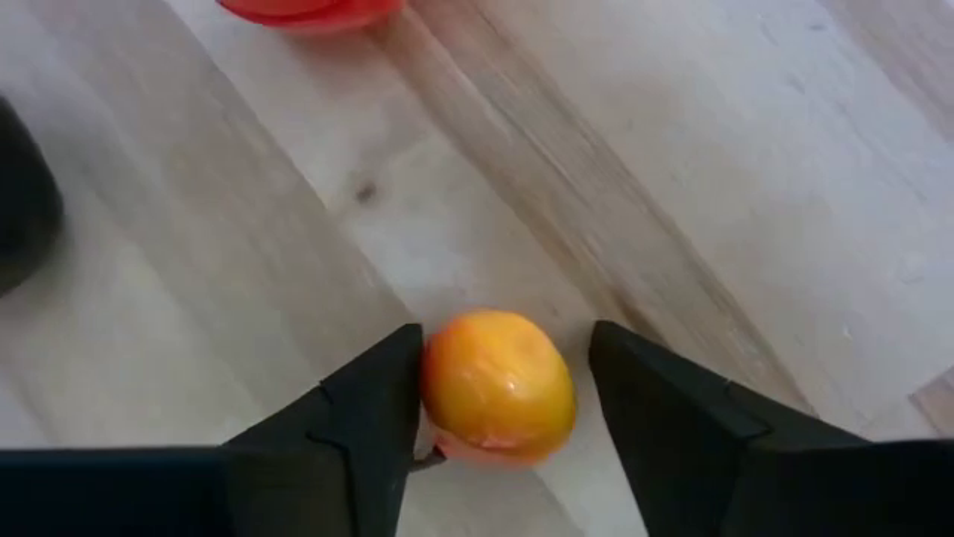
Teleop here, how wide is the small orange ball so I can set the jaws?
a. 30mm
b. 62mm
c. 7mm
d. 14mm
a.

